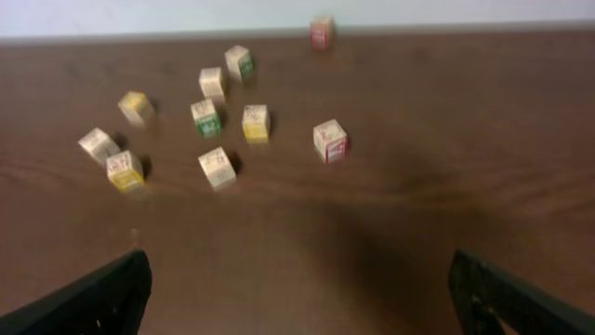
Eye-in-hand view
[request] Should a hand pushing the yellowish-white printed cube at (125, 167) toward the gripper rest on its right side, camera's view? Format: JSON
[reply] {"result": "no"}
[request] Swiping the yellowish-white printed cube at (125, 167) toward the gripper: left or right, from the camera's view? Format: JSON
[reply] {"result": "right"}
